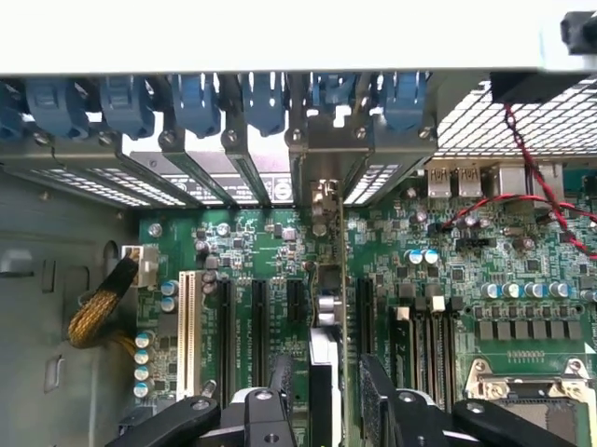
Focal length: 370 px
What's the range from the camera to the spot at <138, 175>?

approximately 145 mm

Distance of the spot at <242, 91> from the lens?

approximately 106 mm

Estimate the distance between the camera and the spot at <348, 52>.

approximately 76 mm

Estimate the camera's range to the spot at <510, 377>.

approximately 211 mm

